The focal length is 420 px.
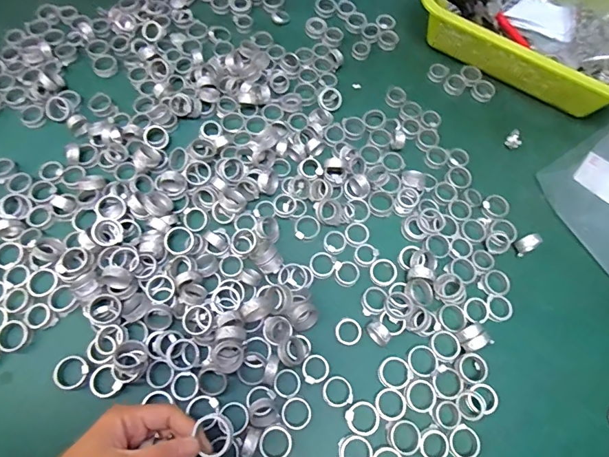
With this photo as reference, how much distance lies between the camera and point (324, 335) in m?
0.391

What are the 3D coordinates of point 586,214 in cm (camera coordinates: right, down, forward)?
(30.5, -1.5, 45.7)

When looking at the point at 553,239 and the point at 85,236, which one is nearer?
the point at 85,236

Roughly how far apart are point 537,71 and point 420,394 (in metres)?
0.395

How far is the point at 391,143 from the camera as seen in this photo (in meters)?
0.478

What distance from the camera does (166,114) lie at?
46.4 centimetres

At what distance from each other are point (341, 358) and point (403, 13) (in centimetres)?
45.7

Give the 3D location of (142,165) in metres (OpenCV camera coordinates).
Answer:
(-0.168, -0.065, 0.432)

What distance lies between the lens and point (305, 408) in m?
0.364

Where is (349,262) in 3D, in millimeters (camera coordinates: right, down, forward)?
(45, 34, 419)

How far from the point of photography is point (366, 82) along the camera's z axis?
20.43 inches

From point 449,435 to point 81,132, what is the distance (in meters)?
0.475

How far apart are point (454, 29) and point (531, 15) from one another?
10.3 centimetres

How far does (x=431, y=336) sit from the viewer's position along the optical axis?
0.392 meters

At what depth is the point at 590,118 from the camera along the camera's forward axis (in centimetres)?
51.2

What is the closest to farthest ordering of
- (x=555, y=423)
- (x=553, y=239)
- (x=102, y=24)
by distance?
1. (x=555, y=423)
2. (x=553, y=239)
3. (x=102, y=24)

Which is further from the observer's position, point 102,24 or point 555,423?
point 102,24

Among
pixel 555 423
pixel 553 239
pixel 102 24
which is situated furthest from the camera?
pixel 102 24

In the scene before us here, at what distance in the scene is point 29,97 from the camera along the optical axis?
18.41 inches

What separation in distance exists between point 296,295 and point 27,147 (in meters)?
0.333

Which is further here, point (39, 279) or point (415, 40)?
point (415, 40)

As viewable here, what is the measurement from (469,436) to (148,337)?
0.293 m

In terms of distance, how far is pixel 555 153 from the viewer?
496mm
